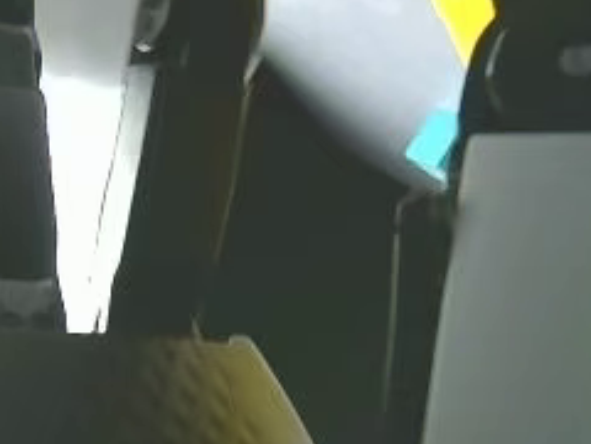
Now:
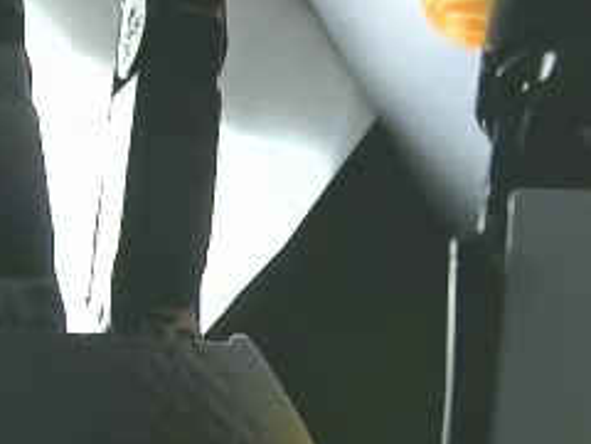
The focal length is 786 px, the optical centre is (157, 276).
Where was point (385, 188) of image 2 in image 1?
[284, 129]
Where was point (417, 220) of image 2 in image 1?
[324, 158]
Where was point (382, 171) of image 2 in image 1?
[278, 111]
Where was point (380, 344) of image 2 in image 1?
[301, 290]
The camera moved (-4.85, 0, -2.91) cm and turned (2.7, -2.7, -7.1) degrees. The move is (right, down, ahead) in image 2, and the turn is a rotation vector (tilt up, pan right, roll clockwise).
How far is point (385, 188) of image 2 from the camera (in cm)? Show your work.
In image 1: (284, 129)
Lens distortion: small
Corrected for the turn = (284, 129) rotated by (-2.7, 2.7, 7.1) degrees = (336, 185)
Parallax in x = 336 - 385 = -49 px
Pixels from centre = 336 - 157 = 179 px
Depth = (focal length * move right - pixels from centre * move ahead) / parallax = (786 * (-4.85) - 179 * (-2.91)) / (-49) = (-3812.1 - (-520.89)) / (-49) = -3291.21 / (-49) = 67.2 cm
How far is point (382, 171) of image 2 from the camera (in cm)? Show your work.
In image 1: (278, 111)
Lens distortion: small
Corrected for the turn = (278, 111) rotated by (-2.7, 2.7, 7.1) degrees = (332, 166)
Parallax in x = 332 - 382 = -50 px
Pixels from centre = 332 - 157 = 175 px
Depth = (focal length * move right - pixels from centre * move ahead) / parallax = (786 * (-4.85) - 175 * (-2.91)) / (-50) = (-3812.1 - (-509.25)) / (-50) = -3302.85 / (-50) = 66.1 cm
